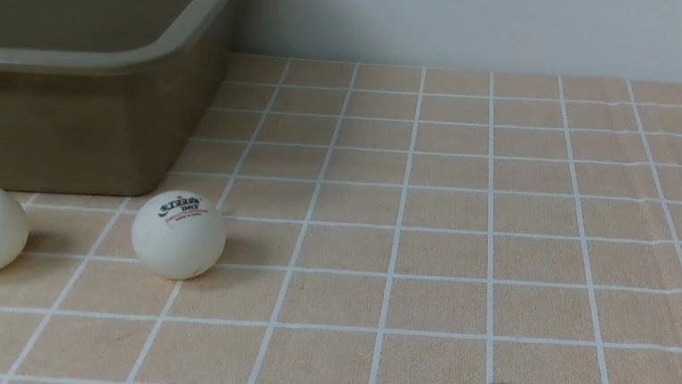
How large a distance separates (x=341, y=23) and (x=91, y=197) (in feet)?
0.74

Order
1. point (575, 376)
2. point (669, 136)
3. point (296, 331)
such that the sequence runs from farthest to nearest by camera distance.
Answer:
point (669, 136) > point (296, 331) > point (575, 376)

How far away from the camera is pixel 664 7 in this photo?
1.740 ft

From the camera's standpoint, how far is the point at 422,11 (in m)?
0.57

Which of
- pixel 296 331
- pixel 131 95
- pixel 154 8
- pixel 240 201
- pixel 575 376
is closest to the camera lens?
pixel 575 376

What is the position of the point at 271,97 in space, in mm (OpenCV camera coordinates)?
(-45, -62, 546)

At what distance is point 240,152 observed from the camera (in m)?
0.49

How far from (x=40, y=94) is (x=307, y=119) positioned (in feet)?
0.55

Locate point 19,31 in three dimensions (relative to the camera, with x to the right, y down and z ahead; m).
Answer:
(-0.217, -0.108, 0.598)

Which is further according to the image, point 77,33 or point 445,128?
point 77,33

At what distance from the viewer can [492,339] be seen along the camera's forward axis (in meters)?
0.34

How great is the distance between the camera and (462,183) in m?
0.45

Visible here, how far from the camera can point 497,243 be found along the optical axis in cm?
40.1

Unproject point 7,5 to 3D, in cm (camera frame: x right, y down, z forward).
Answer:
(-22.2, -12.4, 59.2)

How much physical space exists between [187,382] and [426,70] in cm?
32.0

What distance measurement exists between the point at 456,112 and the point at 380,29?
98 millimetres

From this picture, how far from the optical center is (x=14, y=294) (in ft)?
1.26

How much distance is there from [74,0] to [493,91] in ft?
0.94

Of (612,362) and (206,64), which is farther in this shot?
(206,64)

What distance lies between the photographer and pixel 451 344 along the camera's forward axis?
34.0 cm

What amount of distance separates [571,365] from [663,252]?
0.325ft

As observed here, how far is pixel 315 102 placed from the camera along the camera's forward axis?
540 mm

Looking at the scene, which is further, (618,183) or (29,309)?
(618,183)
